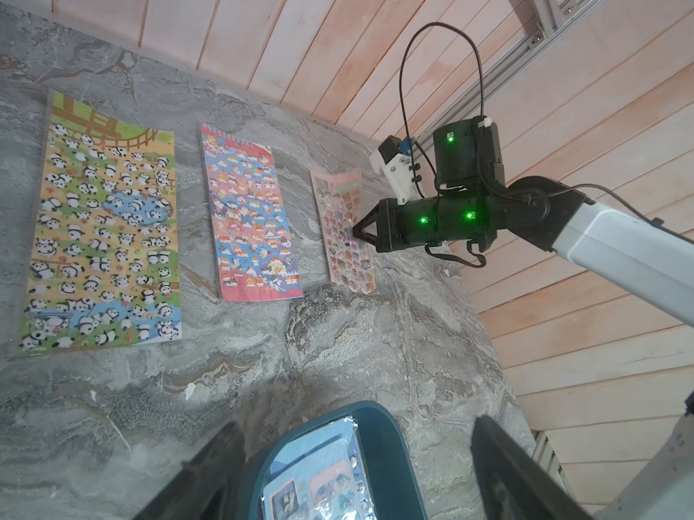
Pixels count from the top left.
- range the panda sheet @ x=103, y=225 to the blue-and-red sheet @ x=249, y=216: 137 millimetres.
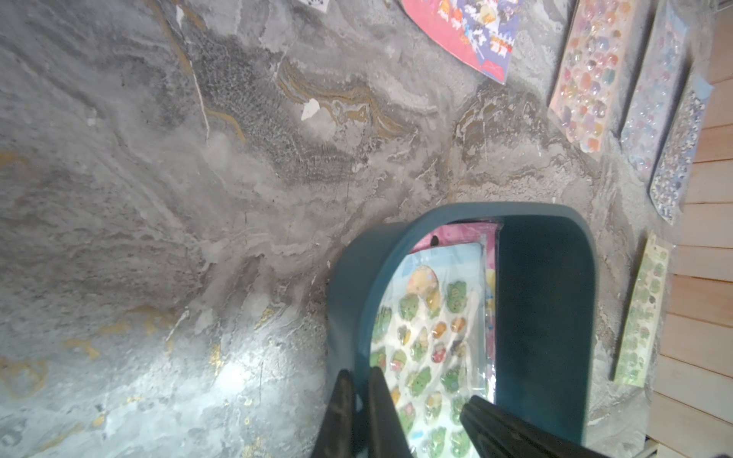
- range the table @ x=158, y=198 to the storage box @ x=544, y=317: 233 millimetres.
